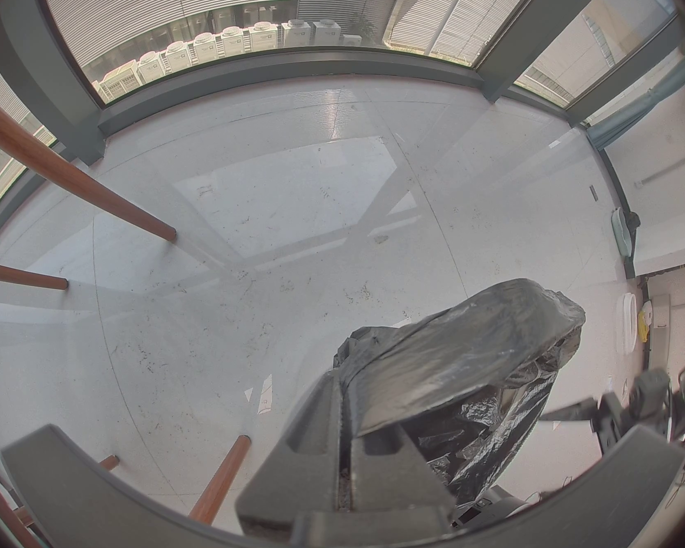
How far apart are the spot at (404, 119) and the spot at (472, 127) in real space, point to point?
a. 17.1 cm b. 28.4 cm c. 47.3 cm

b.

Which would the camera see as farther away: the spot at (145, 349) or the spot at (472, 127)?
a. the spot at (472, 127) b. the spot at (145, 349)

a.

Which of these two is further from the camera: the spot at (278, 186), the spot at (193, 366)?
a. the spot at (278, 186) b. the spot at (193, 366)

a.

For the spot at (404, 119) and the spot at (510, 130), whose distance to the camera is larger?
a. the spot at (510, 130) b. the spot at (404, 119)

a.

Estimate the distance from the camera to the spot at (277, 353).
a. 36.3 cm b. 18.3 cm

a.

